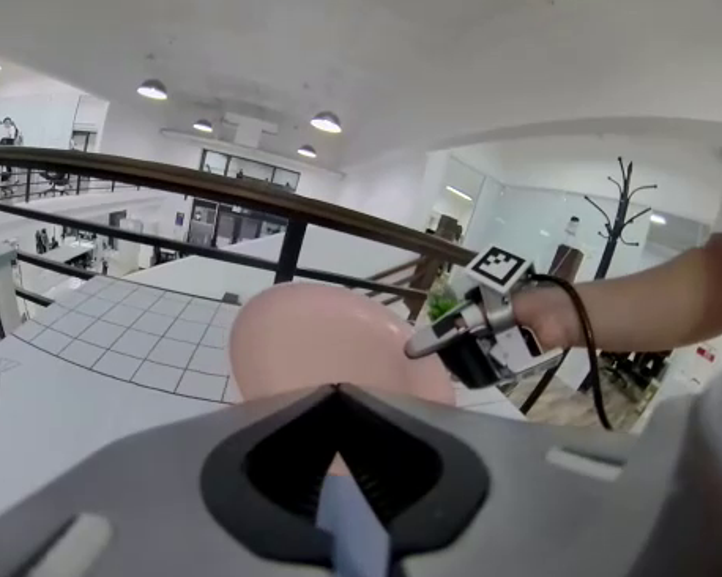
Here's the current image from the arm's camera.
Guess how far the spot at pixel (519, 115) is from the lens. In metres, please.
It's roughly 1.566 m from the lens.
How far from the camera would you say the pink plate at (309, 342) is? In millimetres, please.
Roughly 281 mm from the viewpoint.
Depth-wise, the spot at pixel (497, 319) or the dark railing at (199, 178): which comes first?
the spot at pixel (497, 319)
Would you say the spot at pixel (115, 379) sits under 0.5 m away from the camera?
Yes.
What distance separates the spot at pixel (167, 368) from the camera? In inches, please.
The camera is 11.0 in from the spot at pixel (167, 368).
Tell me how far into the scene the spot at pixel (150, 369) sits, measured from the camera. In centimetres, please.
Somewhere near 26.1 cm.
